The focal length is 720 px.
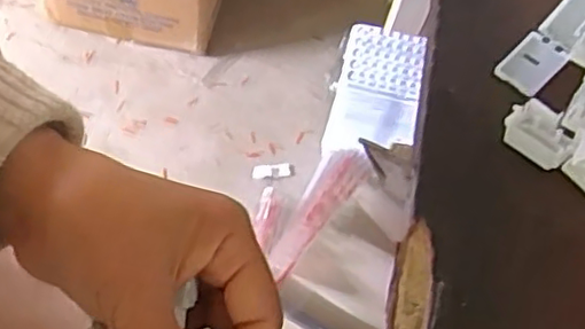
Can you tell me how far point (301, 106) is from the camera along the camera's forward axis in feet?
3.831

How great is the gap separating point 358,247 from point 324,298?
0.063m

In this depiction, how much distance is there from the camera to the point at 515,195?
0.291 metres

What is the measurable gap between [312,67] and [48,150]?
0.942m

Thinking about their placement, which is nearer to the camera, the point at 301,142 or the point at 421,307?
the point at 421,307

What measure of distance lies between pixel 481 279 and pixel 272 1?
1207 millimetres

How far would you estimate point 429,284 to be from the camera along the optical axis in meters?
0.267

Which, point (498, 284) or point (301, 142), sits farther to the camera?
point (301, 142)

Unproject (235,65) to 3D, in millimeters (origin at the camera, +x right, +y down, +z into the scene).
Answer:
(-95, -165, 1202)

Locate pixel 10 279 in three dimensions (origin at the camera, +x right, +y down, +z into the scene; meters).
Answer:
(-0.154, 0.063, 0.381)

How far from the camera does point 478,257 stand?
0.898 feet

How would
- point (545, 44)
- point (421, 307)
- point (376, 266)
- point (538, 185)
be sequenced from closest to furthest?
point (421, 307), point (538, 185), point (545, 44), point (376, 266)

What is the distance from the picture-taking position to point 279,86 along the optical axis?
3.882ft

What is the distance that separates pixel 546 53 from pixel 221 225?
0.163 meters

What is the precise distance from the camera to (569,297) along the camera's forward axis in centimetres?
27.1

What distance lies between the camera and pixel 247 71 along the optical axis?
1.196m

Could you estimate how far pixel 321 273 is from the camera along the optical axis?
2.256 ft

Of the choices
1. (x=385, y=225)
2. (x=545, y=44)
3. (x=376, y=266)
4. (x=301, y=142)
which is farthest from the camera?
(x=301, y=142)

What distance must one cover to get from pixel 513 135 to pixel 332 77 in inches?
35.07

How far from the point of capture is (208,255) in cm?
27.0

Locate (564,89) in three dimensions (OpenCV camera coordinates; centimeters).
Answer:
(11.4, -3.1, 31.0)

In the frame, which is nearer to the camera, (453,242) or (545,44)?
(453,242)

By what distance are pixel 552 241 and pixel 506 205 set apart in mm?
21
